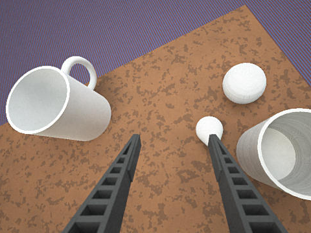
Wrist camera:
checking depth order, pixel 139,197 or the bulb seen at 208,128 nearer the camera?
The bulb seen at 208,128 is closest.
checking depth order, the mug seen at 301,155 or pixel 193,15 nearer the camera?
The mug seen at 301,155 is closest.
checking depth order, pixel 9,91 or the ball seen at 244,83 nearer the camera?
The ball seen at 244,83 is closest.
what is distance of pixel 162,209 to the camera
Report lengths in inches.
It's 9.1in away.
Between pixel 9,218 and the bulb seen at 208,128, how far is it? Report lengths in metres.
~0.354m
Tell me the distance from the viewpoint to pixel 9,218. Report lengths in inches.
I'd estimate 11.6in.
